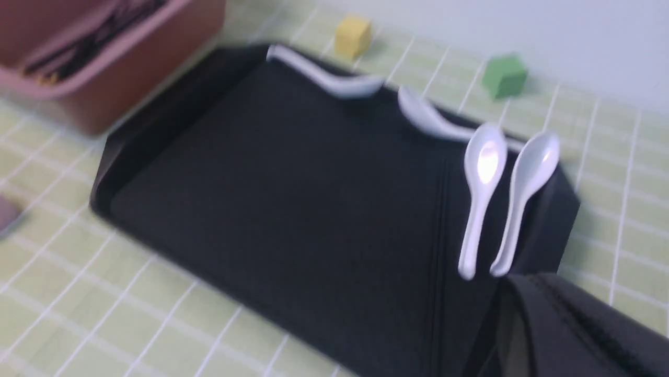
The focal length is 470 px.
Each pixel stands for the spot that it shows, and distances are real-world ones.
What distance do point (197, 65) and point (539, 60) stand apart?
0.389 meters

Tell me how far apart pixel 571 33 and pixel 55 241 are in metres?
0.541

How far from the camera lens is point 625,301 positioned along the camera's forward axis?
0.398m

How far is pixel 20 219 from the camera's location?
43.5 cm

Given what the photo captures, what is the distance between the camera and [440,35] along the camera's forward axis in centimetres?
57.6

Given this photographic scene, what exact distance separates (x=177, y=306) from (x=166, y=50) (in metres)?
0.286

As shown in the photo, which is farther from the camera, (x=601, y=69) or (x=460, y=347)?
(x=601, y=69)

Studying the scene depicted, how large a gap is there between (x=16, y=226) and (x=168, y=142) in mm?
154

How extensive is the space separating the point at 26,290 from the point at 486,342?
376mm

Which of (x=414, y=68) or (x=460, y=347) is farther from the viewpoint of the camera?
(x=414, y=68)

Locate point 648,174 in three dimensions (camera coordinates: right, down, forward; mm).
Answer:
(317, -18, 480)

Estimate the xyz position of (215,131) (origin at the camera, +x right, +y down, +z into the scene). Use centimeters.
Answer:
(-12.6, -6.4, 50.1)

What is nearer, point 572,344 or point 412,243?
point 572,344

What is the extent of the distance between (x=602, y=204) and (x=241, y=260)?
345mm

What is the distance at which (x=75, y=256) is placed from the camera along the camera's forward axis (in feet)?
1.356

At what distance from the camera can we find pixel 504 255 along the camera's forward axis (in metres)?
0.417

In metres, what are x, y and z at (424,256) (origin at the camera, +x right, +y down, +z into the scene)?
(0.079, 0.057, 0.417)

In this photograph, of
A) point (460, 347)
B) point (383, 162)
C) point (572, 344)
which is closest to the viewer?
point (572, 344)

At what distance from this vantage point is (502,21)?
1.711 ft

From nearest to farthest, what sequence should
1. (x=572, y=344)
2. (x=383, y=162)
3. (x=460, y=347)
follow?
(x=572, y=344) < (x=460, y=347) < (x=383, y=162)

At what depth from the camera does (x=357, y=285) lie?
0.400m

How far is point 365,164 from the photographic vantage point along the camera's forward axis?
18.69 inches

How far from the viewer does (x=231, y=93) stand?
21.10 inches
